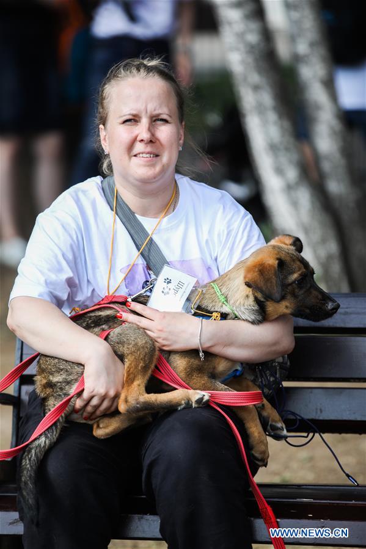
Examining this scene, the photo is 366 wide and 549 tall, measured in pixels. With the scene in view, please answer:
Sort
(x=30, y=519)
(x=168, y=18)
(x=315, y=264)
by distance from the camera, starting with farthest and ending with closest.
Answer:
(x=168, y=18) → (x=315, y=264) → (x=30, y=519)

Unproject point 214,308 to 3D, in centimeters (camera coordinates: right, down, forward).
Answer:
(14, 15, 618)

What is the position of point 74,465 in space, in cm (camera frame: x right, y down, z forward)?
(-39, 69, 498)

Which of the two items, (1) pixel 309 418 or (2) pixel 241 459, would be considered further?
(1) pixel 309 418

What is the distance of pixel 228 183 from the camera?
17.4 meters

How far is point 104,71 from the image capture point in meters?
15.1

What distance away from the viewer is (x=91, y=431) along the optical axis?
17.9 ft

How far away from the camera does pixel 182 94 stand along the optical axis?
6414 millimetres

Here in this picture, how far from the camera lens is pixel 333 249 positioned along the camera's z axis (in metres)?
12.5

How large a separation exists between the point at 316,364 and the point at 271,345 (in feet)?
2.95

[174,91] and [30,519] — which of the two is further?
[174,91]

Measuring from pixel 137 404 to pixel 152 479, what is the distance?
42 centimetres

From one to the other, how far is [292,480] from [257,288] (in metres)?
3.52

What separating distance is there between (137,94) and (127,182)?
0.42 m

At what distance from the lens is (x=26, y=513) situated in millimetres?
4840

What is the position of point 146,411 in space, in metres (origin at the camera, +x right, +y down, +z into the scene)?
(-0.14, 0.54, 5.41)

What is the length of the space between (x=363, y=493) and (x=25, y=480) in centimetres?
157

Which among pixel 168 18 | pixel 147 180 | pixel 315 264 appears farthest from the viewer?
pixel 168 18

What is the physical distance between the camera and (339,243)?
1261 cm

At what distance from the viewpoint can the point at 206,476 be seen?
15.7 feet

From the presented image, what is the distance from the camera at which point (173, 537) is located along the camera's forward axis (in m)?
4.81

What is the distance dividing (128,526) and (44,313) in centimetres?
90

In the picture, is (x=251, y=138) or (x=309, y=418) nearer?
(x=309, y=418)
